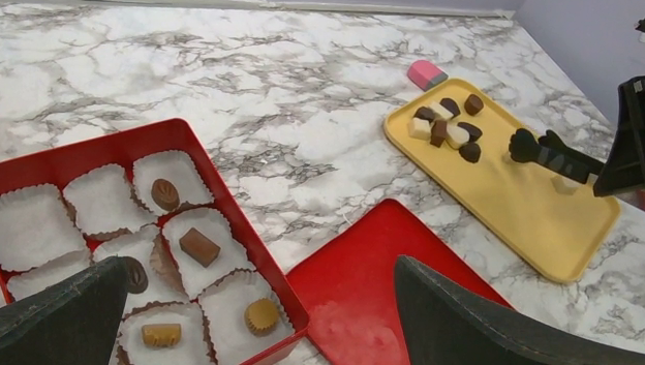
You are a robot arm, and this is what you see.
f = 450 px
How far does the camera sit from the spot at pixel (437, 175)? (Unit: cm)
59.0 cm.
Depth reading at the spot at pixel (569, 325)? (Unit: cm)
51.6 cm.
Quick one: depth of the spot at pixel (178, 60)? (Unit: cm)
59.1 cm.
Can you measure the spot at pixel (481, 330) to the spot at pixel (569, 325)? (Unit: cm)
51.0 cm.
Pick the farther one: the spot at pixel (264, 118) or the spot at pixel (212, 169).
The spot at pixel (264, 118).
